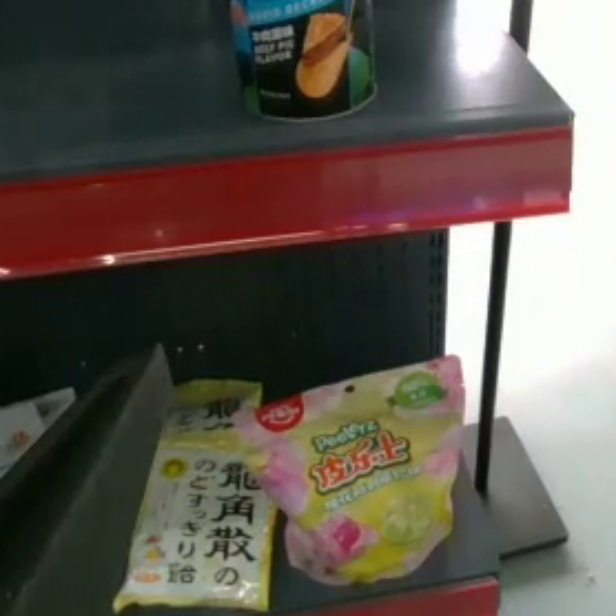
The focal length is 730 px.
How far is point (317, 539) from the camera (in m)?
0.60
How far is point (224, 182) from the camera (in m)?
0.32
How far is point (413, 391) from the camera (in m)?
0.54
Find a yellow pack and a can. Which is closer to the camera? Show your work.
Yellow pack: at (355, 442), depth ≈ 56.1 cm
Can: at (300, 34), depth ≈ 31.2 cm
Comparison: 31.2 < 56.1
Closer: can
